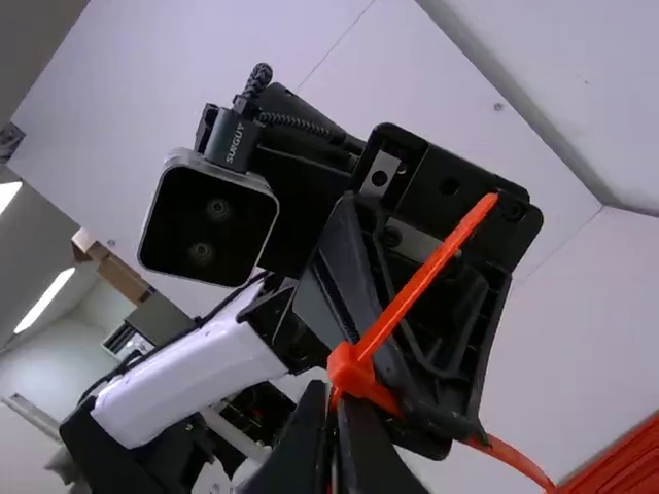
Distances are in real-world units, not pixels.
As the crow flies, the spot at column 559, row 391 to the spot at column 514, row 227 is 57 cm.
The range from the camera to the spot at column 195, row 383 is 30 cm.
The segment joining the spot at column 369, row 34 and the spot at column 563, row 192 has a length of 49 cm.
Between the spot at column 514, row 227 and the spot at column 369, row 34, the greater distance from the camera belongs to the spot at column 369, row 34.
